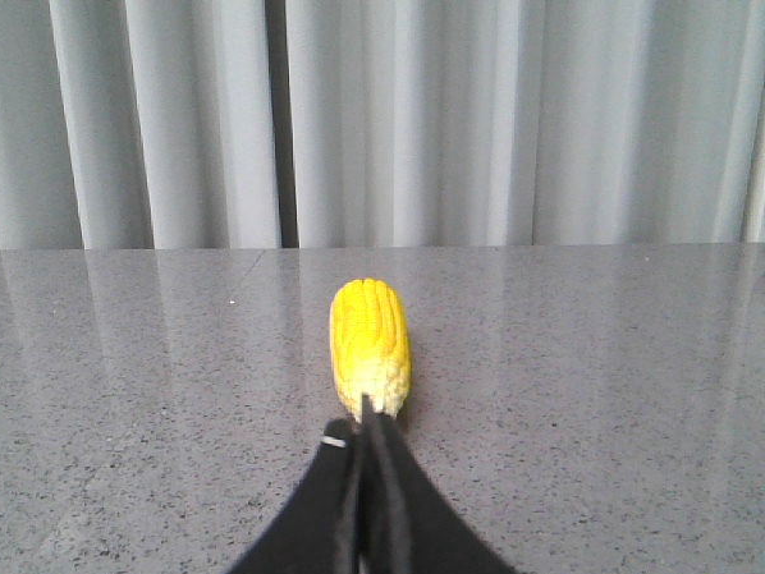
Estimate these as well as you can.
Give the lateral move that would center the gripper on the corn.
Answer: Right 5 mm
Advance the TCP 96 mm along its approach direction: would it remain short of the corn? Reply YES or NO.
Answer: YES
